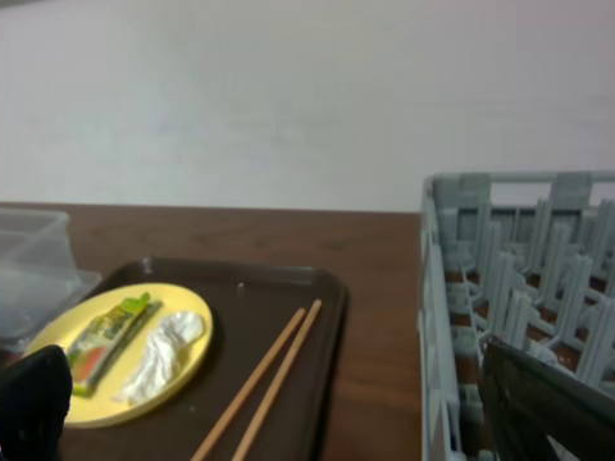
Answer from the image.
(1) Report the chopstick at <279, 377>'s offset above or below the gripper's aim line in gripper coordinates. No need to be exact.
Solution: down by 8 inches
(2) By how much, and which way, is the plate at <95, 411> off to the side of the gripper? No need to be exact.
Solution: left by 6 inches
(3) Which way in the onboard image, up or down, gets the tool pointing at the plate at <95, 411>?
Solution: down
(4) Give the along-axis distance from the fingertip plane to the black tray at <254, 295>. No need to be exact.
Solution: about 13 inches
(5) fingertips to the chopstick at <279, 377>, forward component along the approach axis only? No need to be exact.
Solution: about 8 inches
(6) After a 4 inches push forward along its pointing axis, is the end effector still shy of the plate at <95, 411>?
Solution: yes
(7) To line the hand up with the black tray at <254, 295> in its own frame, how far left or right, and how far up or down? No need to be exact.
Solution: left by 1 inch, then down by 8 inches
